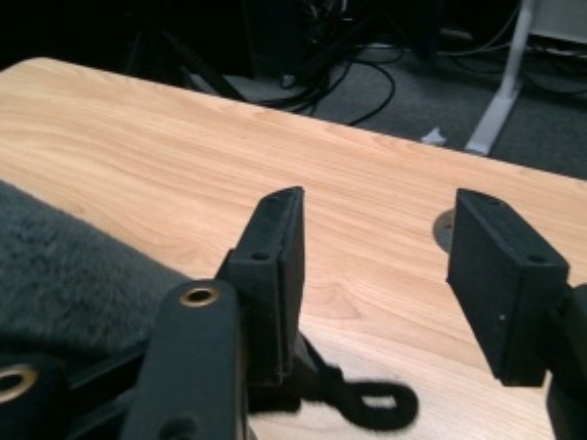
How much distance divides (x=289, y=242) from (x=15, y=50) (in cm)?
131.7

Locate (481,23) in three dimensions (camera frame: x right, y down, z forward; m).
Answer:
(0.752, -0.786, 1.683)

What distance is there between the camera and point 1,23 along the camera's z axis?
3.584 feet

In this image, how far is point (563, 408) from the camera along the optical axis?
2.54 inches

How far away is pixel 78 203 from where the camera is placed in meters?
0.37

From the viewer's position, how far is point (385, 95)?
158.6 cm

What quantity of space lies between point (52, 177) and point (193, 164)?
11.8 centimetres

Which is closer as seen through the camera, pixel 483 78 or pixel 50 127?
pixel 50 127

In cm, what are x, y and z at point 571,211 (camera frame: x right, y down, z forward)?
(19.8, -0.6, 29.6)

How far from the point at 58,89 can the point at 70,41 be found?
2.950ft

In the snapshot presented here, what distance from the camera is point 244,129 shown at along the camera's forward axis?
16.15 inches

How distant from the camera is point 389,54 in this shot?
70.68 inches

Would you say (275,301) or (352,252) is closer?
(275,301)

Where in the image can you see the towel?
[1,262]

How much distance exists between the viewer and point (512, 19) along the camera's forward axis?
1.58 meters

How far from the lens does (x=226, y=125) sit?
1.374 ft

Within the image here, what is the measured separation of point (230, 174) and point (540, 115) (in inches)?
54.47

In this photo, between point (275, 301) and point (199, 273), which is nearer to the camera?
point (275, 301)
